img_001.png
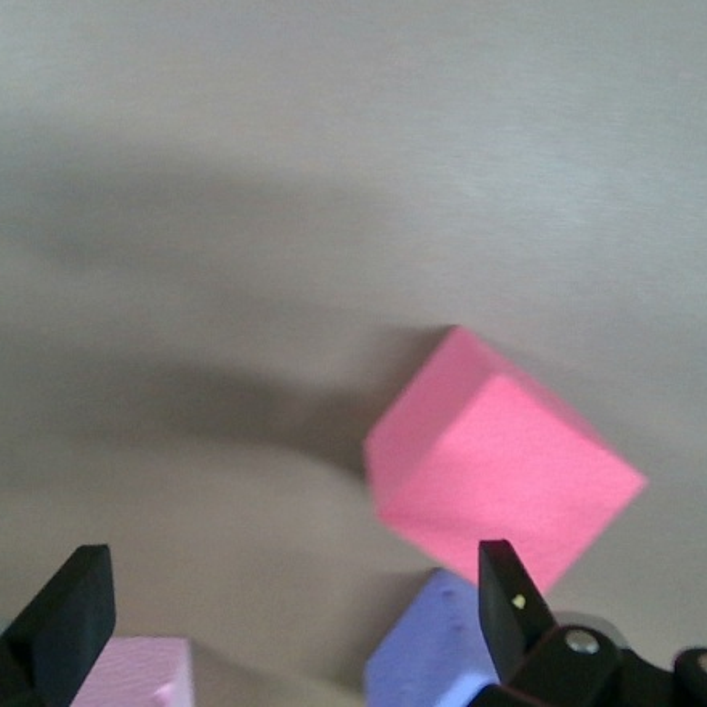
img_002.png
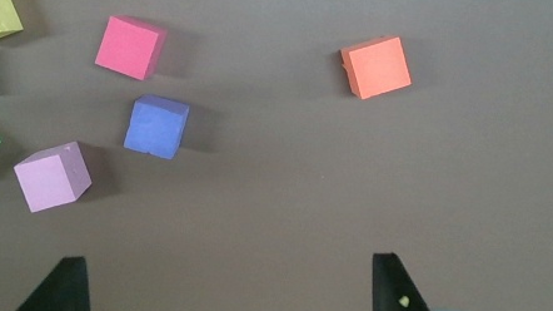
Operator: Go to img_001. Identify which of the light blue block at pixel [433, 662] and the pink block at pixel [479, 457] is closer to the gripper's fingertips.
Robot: pink block
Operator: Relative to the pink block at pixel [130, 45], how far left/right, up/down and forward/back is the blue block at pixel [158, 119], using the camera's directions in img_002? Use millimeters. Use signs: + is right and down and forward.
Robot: (29, 87, 15)
